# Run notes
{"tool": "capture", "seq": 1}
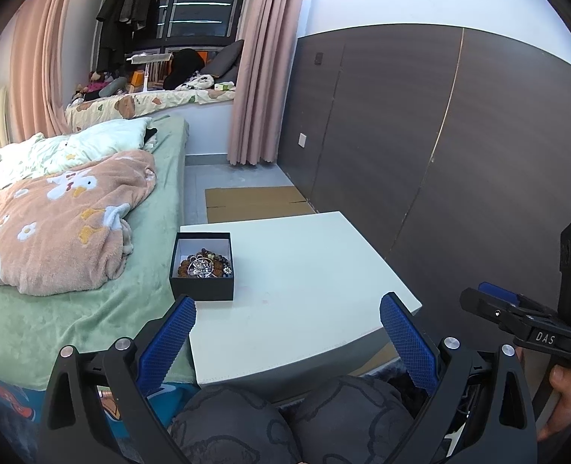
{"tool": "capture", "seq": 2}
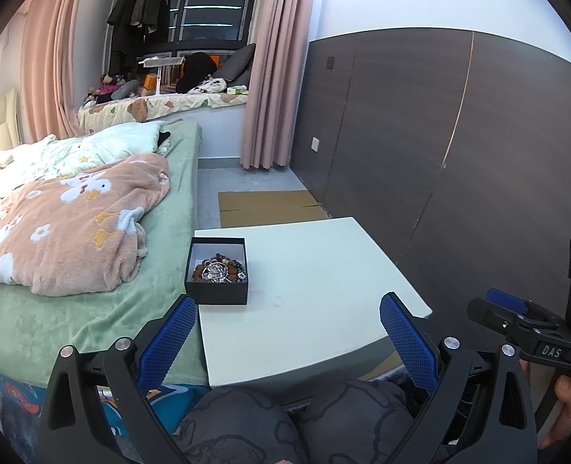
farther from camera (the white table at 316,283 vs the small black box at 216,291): the white table
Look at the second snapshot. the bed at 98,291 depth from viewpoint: 32.6 cm
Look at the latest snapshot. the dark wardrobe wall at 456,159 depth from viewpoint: 61.0 cm
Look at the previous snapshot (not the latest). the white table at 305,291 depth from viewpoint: 42.4 cm
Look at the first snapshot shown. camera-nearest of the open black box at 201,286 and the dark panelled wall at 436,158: the open black box
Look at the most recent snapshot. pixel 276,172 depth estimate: 199.9 cm
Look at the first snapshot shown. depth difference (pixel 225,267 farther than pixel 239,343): 7.3 cm
